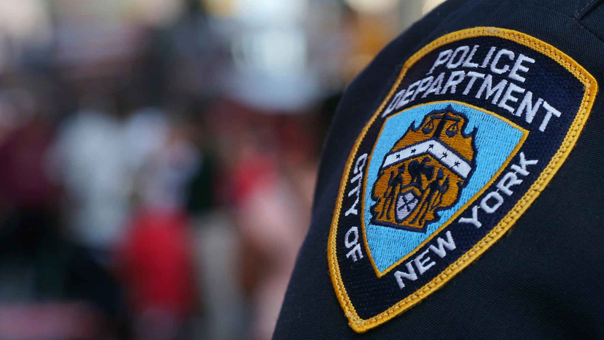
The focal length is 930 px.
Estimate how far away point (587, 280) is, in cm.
34.1
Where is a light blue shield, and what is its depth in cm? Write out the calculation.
Position in the image: (485, 160)
Edges: (367, 243), (493, 114)
Apparent size = √((493 - 367)² + (243 - 114)²) = 180 px
True size ≈ 7.0 cm
Depth = focal length × true size / apparent size = 930 × 7.0 / 180 = 36.2 cm
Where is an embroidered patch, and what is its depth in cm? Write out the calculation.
Position in the image: (451, 164)
Edges: (340, 301), (547, 43)
Apparent size = √((547 - 340)² + (301 - 43)²) = 331 px
True size ≈ 12.8 cm
Depth = focal length × true size / apparent size = 930 × 12.8 / 331 = 36.0 cm
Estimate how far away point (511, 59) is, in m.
0.370
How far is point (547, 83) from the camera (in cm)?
36.0
